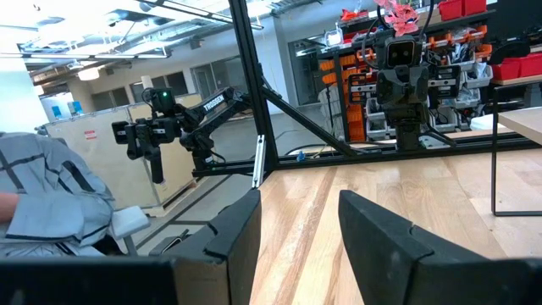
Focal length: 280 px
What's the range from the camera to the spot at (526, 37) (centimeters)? about 330.8 centimeters
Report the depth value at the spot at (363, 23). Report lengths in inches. about 140.7 inches
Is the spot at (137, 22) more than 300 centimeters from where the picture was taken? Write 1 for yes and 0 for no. 1
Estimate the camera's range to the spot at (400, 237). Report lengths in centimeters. about 6.5 centimeters
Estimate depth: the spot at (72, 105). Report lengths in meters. about 2.835 meters
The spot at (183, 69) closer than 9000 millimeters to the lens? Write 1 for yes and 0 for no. 1
